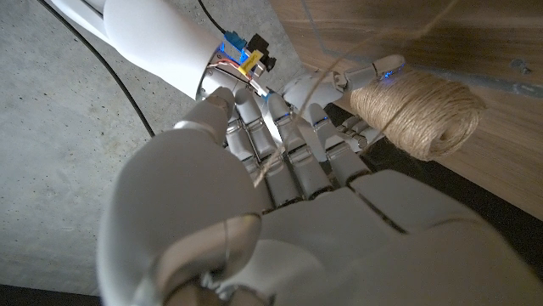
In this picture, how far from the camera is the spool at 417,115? Somewhere near 167 mm.
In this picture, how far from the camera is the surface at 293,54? Somewhere near 759 mm.
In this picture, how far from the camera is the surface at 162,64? Somewhere near 197 mm.
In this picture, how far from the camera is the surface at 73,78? Somewhere near 573 mm.
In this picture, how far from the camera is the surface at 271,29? Somewhere near 688 mm.
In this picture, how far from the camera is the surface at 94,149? Somewhere near 685 mm.
